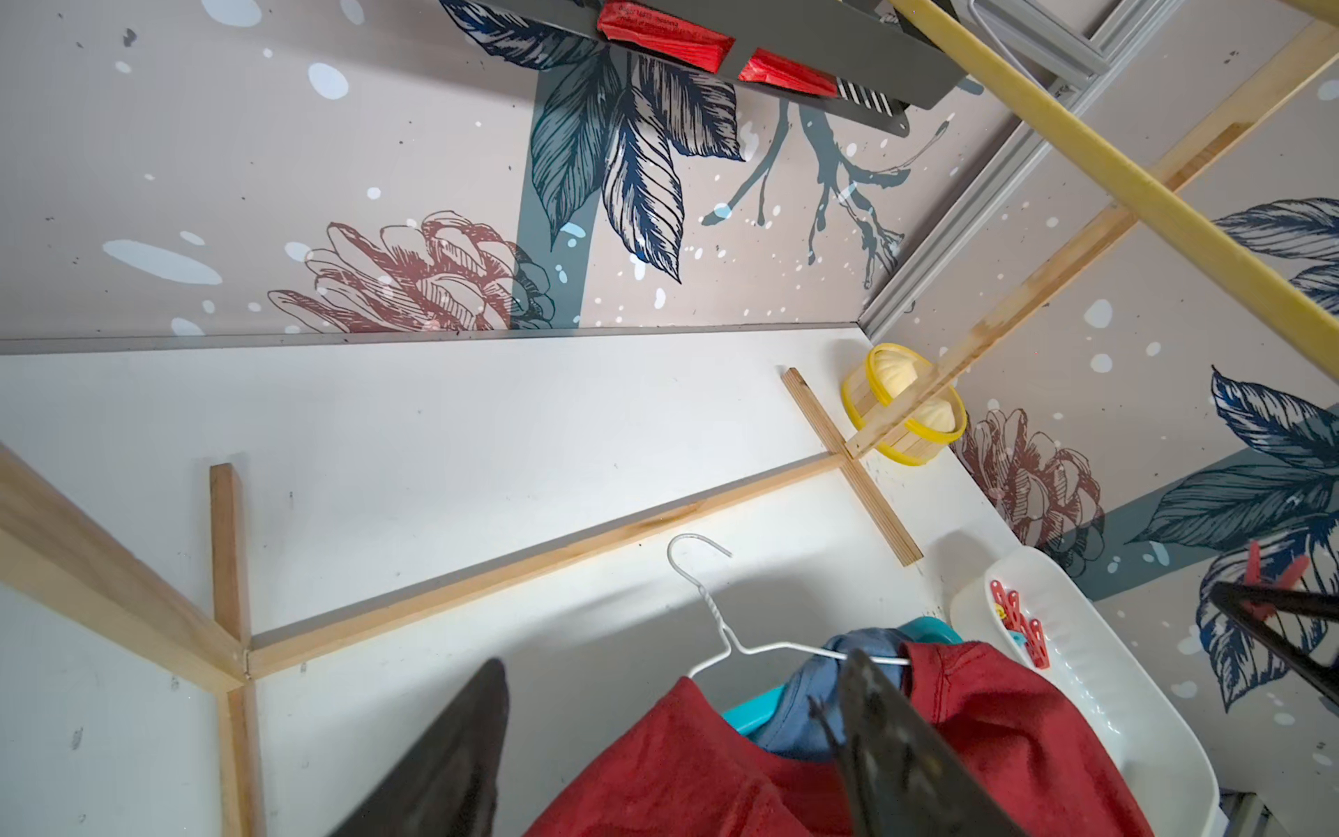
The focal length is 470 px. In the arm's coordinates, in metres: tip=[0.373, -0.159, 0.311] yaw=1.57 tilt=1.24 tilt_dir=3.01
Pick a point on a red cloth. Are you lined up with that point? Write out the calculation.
Red cloth: at (681, 777)
Going straight down, the gripper lands at: (497, 807)
Gap right in the picture ≈ 0.073 m
Gap up in the picture ≈ 0.004 m
Picture right, in the arm's axes = (cos(yaw), sin(yaw)) = (cos(1.57), sin(1.57)) = (0.001, 1.000)
Picture up, in the arm's axes = (-sin(yaw), cos(yaw)) = (-1.000, 0.001)
Move = gap right × picture right + gap up × picture up = 0.073 × (0.001, 1.000) + 0.004 × (-1.000, 0.001) = (-0.004, 0.073) m
New position = tip + move = (0.373, -0.159) + (-0.004, 0.073) = (0.369, -0.086) m
Length of the move = √((-0.004)² + 0.073²) = 0.073 m
Lined up (within 0.02 m)? 0.073 ≥ 0.02, so no
